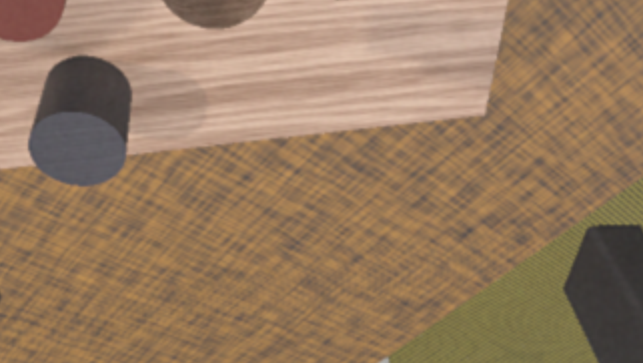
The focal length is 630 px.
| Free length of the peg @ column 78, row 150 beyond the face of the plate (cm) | 3.3 |
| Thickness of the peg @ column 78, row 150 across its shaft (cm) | 2.9 |
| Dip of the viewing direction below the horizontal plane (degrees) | 48 |
